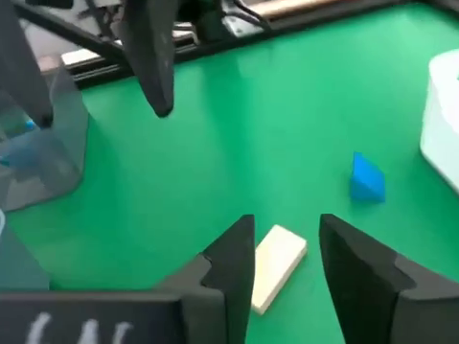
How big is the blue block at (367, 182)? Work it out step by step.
Real span ≈ 4.0 cm
Edges: (367, 158), (367, 202)
Span in pixels = 202 − 158 = 44 px
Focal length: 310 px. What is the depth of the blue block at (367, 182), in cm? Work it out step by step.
Depth = focal length × real span ÷ span in pixels = 310 × 4.0 ÷ 44 = 28.2 cm
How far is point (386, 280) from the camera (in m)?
0.061
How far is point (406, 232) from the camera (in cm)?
24.0
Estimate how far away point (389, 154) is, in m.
0.298
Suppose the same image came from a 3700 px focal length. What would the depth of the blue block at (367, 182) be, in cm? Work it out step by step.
Depth = focal length × real span ÷ span in pixels = 3700 × 4.0 ÷ 44 = 336.4 cm
